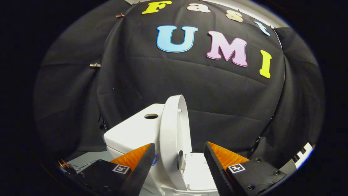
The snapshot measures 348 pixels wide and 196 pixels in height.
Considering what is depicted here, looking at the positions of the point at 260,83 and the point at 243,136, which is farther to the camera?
the point at 243,136

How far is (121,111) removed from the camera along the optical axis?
87.8 cm

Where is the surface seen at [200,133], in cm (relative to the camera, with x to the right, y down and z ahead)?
(23.9, 37.1, 83.2)

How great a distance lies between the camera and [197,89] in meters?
0.743

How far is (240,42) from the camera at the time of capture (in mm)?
583

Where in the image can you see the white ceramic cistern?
(135, 132)

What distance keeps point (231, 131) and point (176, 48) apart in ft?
3.218

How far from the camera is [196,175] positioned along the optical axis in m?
0.355

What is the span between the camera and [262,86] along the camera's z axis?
645 millimetres

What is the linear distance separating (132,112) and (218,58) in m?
0.917

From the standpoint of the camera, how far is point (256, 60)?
59.7 centimetres

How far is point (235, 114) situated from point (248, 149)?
735 mm

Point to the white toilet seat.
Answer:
[198,172]

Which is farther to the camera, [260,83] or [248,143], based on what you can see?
[248,143]

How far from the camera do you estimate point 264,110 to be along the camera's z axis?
69.1 centimetres

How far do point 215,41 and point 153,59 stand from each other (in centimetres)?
53.1

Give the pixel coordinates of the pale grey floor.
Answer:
(85,161)

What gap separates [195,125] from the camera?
0.820 metres

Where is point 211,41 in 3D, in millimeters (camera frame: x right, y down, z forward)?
(287, -524, 632)

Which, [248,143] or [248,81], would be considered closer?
[248,81]
